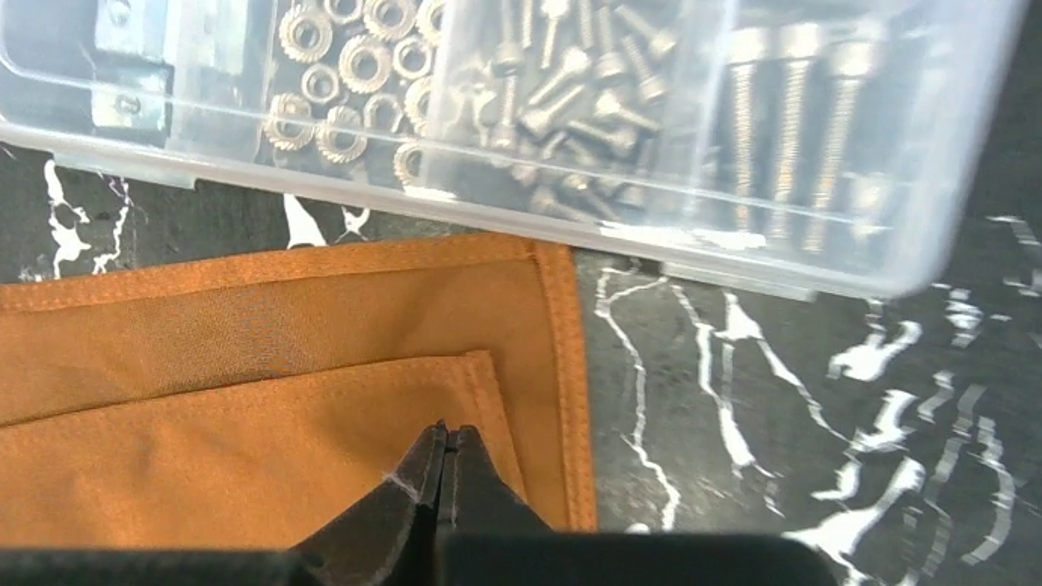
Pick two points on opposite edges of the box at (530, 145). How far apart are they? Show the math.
Real span ≈ 22.0 cm
Opposite edges: (23, 145), (980, 145)
Span in pixels = 980 - 23 = 957 px
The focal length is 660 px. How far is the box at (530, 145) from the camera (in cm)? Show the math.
Distance = focal length × real span / span in pixels = 660 × 22.0 / 957 = 15.2 cm
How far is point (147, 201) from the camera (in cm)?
17.4
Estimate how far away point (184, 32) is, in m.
0.158
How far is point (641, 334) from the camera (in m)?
0.172
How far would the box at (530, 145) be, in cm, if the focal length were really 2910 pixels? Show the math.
Distance = focal length × real span / span in pixels = 2910 × 22.0 / 957 = 66.9 cm
